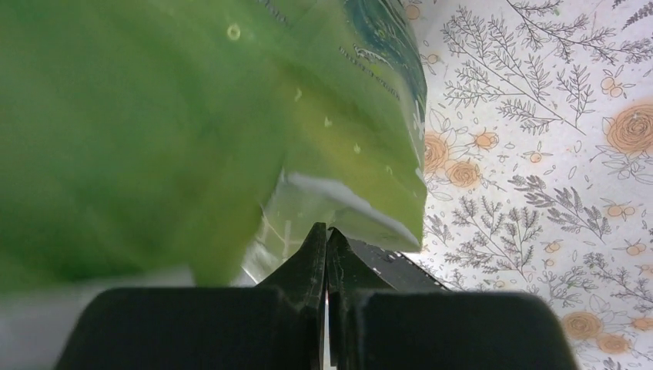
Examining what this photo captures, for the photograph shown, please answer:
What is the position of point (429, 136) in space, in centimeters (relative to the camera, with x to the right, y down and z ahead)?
(9.7, -5.1, 32.4)

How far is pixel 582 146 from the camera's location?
0.292 meters

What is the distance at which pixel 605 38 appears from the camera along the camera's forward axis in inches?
10.14

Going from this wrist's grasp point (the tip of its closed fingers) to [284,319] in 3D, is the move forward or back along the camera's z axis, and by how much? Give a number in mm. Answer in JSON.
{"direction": "back", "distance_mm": 109}

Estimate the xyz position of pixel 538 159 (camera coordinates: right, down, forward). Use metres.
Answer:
(0.193, -0.027, 0.306)

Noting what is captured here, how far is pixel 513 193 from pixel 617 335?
0.673ft

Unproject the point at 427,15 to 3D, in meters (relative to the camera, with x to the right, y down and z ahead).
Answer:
(0.084, -0.148, 0.283)

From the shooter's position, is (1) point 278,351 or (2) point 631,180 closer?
(1) point 278,351

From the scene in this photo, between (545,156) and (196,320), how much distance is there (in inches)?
13.63

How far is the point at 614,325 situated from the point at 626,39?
0.289 m

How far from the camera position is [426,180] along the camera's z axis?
0.342 metres

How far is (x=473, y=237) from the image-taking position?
35.4cm

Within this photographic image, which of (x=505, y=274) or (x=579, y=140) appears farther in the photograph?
(x=505, y=274)

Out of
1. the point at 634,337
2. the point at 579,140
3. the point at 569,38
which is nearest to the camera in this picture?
the point at 569,38

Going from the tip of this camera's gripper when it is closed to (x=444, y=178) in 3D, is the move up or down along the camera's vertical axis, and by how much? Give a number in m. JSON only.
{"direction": "up", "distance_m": 0.029}

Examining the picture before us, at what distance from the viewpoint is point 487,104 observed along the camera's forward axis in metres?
0.299

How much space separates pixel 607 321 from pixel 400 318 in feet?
1.485

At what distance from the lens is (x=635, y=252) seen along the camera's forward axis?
317mm

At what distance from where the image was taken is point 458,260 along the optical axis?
37.0cm

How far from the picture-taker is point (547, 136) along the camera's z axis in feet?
0.972

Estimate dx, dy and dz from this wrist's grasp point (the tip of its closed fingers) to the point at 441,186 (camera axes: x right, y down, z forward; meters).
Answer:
(0.115, -0.021, 0.191)

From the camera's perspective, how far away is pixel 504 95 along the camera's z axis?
0.957 ft

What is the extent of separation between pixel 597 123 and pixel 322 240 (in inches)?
11.56

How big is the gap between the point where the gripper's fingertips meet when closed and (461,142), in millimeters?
220

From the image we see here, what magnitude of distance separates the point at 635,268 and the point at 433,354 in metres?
0.417

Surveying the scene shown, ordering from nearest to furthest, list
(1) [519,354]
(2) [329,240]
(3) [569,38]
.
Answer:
1. (1) [519,354]
2. (2) [329,240]
3. (3) [569,38]

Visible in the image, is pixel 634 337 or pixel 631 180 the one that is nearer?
pixel 631 180
